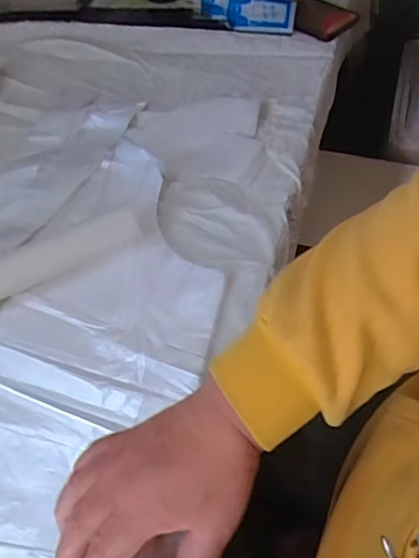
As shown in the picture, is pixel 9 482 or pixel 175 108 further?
pixel 175 108

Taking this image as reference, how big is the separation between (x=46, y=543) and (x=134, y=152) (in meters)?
0.387

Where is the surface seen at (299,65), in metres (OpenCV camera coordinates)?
(0.117, -0.277, 0.681)

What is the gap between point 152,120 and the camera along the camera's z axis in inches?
25.17

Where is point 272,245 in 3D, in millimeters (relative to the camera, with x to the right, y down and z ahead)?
(62, -32, 515)

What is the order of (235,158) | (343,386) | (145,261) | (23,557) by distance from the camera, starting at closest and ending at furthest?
(343,386) → (23,557) → (145,261) → (235,158)

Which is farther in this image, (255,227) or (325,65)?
(325,65)

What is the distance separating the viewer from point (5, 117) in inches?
26.78

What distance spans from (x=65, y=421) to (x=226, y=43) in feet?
1.764

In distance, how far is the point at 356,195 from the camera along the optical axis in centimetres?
99.5

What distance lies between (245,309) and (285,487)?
0.571ft

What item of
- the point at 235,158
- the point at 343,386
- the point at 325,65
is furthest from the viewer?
the point at 325,65

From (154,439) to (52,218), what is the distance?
298mm

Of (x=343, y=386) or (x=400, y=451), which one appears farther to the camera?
(x=400, y=451)

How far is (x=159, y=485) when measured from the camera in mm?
329

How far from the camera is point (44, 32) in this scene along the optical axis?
76.5 centimetres

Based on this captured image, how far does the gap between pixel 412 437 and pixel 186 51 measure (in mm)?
562

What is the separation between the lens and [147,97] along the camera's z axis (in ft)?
2.214

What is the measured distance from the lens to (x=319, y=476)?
1.611 feet

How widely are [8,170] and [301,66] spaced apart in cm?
38.6

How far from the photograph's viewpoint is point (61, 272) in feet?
1.695

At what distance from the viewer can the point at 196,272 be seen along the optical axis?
50.2 centimetres

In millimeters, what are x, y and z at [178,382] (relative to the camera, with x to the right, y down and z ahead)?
(-25, 84, 437)
